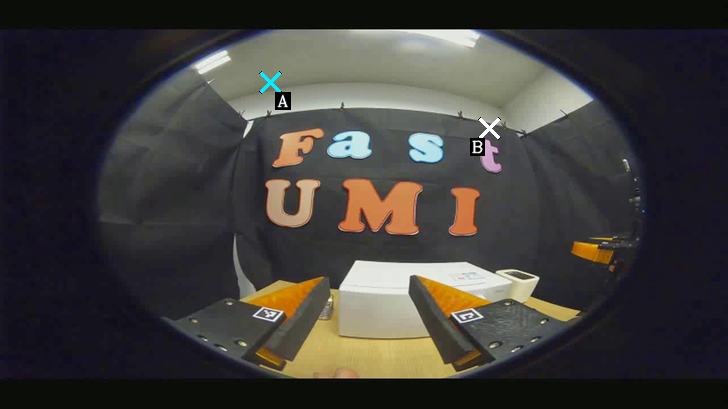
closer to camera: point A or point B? Point B.
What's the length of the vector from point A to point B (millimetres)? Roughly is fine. About 2292 mm.
